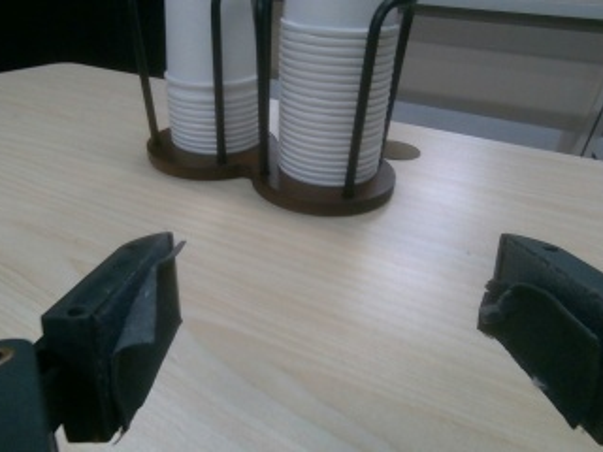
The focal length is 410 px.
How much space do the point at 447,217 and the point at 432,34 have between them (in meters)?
1.17

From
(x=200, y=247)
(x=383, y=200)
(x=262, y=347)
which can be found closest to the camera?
(x=262, y=347)

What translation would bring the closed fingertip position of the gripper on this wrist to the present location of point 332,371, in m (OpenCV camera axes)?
(0.006, 0.054, 0.057)

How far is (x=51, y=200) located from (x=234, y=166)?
12.7 centimetres

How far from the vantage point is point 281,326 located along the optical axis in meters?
0.19

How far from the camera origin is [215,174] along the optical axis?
306 millimetres

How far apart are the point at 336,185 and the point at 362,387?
0.15 metres

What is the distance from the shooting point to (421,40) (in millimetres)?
1259

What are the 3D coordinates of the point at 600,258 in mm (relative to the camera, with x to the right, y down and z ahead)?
(170, 19, 234)

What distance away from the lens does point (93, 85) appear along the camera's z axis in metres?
0.51

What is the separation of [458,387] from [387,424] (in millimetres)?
35

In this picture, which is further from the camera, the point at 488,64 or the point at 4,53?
the point at 488,64

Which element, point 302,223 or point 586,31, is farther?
point 586,31

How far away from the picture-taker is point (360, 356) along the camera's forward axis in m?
0.18

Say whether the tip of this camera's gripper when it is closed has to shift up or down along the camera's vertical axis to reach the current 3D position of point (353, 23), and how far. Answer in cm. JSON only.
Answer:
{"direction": "up", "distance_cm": 12.1}

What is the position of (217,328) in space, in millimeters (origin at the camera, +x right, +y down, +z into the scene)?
(-39, 47, 188)

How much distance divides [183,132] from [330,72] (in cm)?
13.3

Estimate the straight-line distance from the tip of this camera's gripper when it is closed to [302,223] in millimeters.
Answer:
147

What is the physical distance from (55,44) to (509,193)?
4.481 feet

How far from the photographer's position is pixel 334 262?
0.749ft

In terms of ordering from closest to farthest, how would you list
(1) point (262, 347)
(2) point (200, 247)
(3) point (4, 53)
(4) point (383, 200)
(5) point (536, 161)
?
(1) point (262, 347) < (2) point (200, 247) < (4) point (383, 200) < (5) point (536, 161) < (3) point (4, 53)

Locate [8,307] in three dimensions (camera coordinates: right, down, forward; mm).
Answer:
(-142, 40, 195)

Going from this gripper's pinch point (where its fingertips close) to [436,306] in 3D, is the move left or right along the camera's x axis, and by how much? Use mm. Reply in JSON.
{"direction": "right", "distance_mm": 59}

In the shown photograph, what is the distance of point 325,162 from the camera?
0.28m

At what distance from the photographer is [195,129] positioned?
1.021ft

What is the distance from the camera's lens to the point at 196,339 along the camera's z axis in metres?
0.18

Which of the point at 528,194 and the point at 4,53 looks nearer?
the point at 528,194
